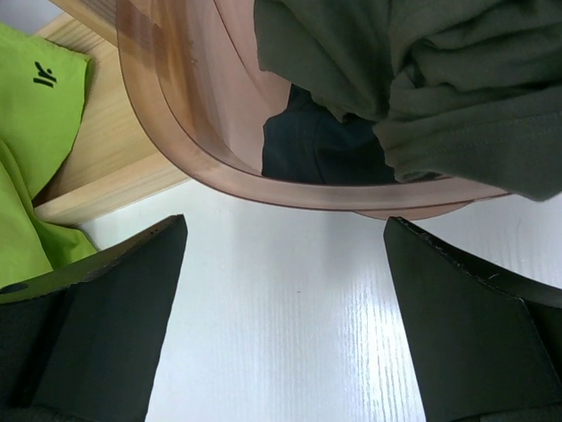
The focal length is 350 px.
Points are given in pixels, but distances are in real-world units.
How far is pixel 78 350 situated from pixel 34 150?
0.44 meters

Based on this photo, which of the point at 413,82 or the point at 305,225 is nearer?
the point at 413,82

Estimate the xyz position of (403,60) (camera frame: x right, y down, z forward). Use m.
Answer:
(0.049, -0.060, 0.140)

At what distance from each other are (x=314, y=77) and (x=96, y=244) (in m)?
0.34

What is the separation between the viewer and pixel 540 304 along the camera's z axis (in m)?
0.06

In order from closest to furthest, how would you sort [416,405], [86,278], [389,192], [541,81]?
[86,278]
[541,81]
[389,192]
[416,405]

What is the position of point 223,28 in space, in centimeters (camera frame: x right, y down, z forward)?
(-5.7, -18.4, 35.6)

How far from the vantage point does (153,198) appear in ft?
1.28

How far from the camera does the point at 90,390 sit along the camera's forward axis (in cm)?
8.3

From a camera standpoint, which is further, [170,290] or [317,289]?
[317,289]

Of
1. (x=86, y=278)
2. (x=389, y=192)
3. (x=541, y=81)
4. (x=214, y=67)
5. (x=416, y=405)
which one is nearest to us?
(x=86, y=278)

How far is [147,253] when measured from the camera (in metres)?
0.11

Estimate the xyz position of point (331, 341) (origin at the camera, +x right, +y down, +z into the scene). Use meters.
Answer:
(0.045, 0.113, 0.305)

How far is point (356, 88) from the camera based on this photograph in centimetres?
19.5

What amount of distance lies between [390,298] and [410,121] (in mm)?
194

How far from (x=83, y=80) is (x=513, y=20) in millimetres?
470

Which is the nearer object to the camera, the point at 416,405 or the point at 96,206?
the point at 416,405

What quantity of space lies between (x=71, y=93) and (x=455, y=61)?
463mm

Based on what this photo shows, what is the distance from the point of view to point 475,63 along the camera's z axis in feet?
0.39

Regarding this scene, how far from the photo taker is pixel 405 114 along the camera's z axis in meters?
0.14

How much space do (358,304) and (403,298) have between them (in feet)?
0.57

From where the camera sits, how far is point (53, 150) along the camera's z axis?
0.43 metres

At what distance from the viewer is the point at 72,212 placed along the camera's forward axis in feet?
1.27
